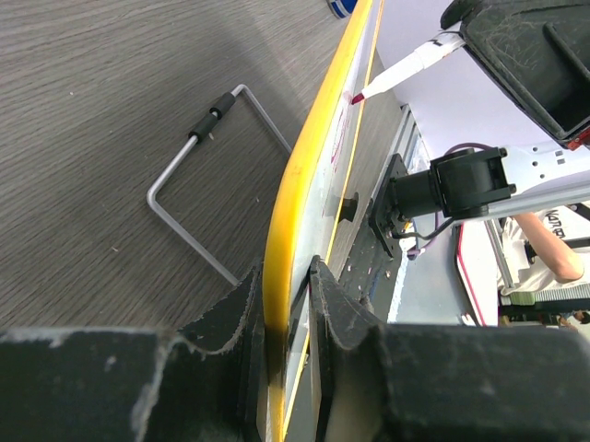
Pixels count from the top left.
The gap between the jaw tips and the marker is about 0.120 m.
